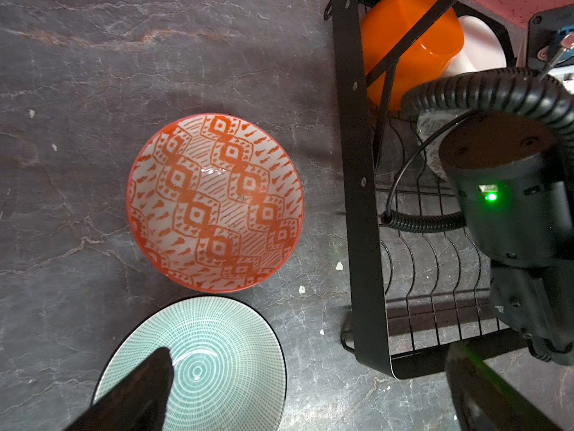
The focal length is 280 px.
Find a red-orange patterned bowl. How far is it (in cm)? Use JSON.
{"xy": [215, 201], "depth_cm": 23.3}
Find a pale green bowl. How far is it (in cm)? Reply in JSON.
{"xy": [227, 400], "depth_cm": 21.5}
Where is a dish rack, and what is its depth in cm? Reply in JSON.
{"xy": [420, 278], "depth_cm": 33.8}
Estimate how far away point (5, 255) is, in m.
0.191
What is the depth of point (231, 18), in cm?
30.4
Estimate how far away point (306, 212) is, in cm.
29.3
